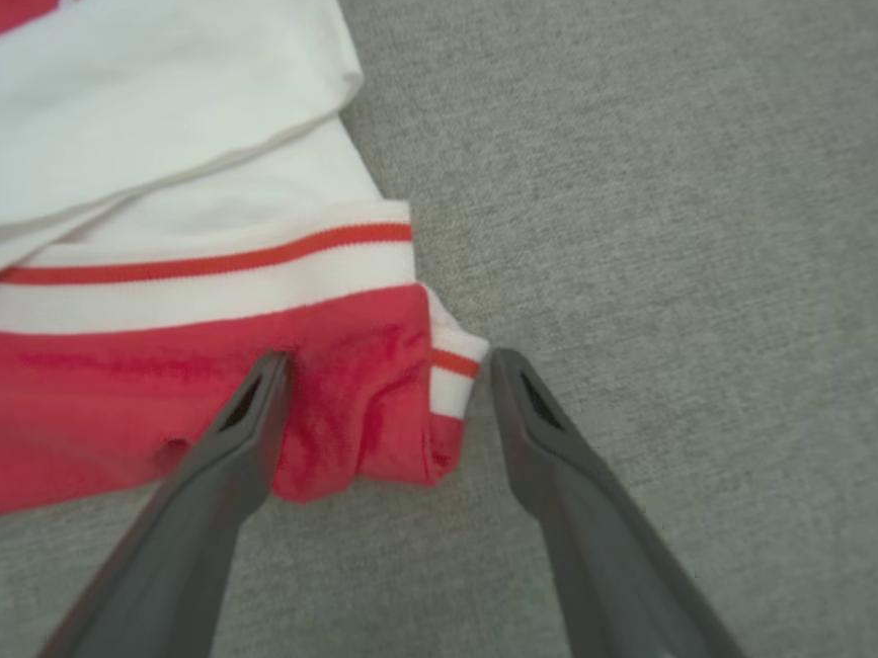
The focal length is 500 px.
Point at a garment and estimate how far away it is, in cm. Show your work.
Location: (44, 290)
Edge pixels: (44, 17), (108, 489)
Size in pixels = √((108 − 44)² + (489 − 17)²) = 476 px
Actual size ≈ 9.5 cm
Depth = focal length × actual size ÷ size in pixels = 500 × 9.5 ÷ 476 = 10.0 cm
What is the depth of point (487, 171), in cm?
11.4
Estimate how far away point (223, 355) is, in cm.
9.9
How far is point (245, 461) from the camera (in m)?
0.078
